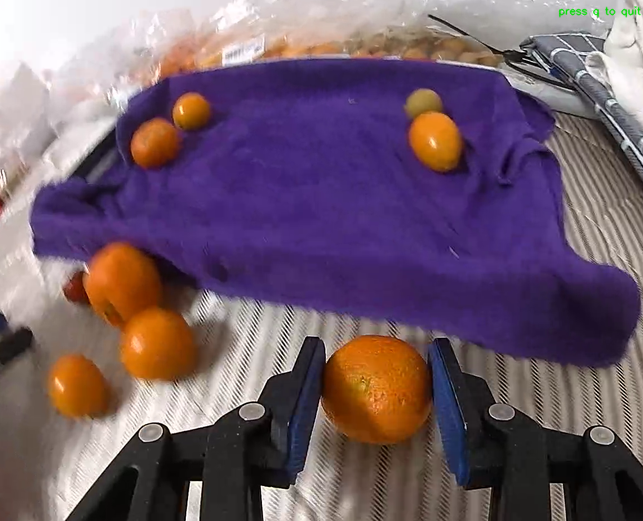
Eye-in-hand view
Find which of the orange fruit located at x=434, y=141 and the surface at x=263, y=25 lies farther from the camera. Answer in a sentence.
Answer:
Comparing how far the orange fruit located at x=434, y=141 and the surface at x=263, y=25 are from the camera, the farther is the surface at x=263, y=25.
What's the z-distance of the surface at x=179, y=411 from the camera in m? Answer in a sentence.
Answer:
The distance between the lens and the surface at x=179, y=411 is 0.134 meters.
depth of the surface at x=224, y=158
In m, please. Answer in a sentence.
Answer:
Measured from the camera, the surface at x=224, y=158 is 0.232 meters away.
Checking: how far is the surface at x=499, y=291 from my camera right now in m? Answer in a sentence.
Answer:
From the lens, the surface at x=499, y=291 is about 0.113 meters away.
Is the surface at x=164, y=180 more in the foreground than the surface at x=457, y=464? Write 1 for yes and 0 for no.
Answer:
0
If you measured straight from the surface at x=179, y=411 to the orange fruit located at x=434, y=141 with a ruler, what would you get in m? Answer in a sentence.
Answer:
The straight-line distance between the surface at x=179, y=411 and the orange fruit located at x=434, y=141 is 0.192 meters.
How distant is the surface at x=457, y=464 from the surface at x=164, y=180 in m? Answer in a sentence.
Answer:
The distance from the surface at x=164, y=180 to the surface at x=457, y=464 is 0.244 meters.
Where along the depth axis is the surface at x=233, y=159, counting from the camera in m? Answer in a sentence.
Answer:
The surface at x=233, y=159 is at a depth of 0.230 meters.
